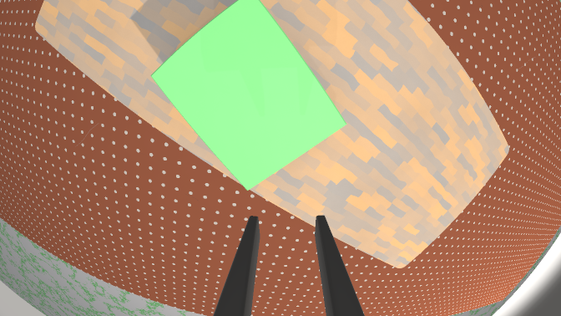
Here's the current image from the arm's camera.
Prompt: my fingertips and the box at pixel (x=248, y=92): how far apart (mm)?
Response: 96 mm

Prompt: What's the remaining forward stroke to the spot at pixel (x=85, y=219) (mm)?
Response: 116 mm

Prompt: Is the spot at pixel (x=418, y=169) less than 340 mm away from the gripper tips or not? Write 1 for yes and 0 for no.
Response: 1

Prompt: Vertical misalignment, gripper frame, to the spot at pixel (x=85, y=219): how much and which way (mm)?
Response: Down: 115 mm

Prompt: The spot at pixel (x=473, y=89): how far in front of the fingers, along the direction the hand points (mm)?
Response: 136 mm

